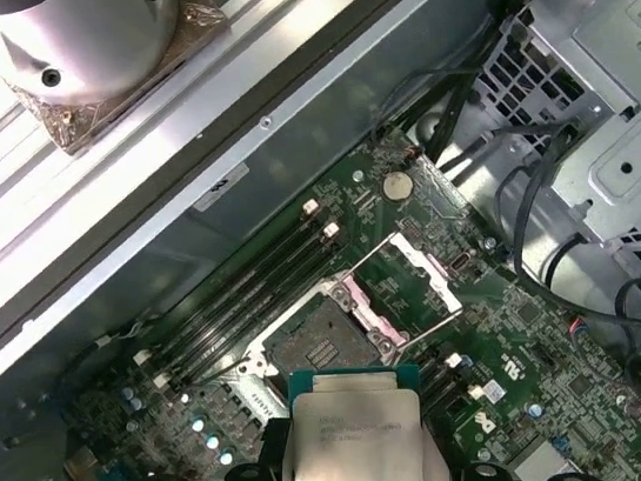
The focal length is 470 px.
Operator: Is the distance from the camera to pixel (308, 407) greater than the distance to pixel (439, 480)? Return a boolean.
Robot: true
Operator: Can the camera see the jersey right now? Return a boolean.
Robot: false
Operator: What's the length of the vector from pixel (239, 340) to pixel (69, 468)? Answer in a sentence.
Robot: Pixel (239, 340) and pixel (69, 468) are 12.9 centimetres apart.
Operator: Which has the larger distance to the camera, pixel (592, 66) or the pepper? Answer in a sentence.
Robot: The camera can't see the pepper from here.
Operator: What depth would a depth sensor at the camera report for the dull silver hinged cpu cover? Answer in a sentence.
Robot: The depth of the dull silver hinged cpu cover is 31.4 centimetres.
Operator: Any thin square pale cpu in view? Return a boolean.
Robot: true
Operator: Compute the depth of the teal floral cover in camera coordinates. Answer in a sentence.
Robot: I can't answer that: there isn't a teal floral cover in the photo.
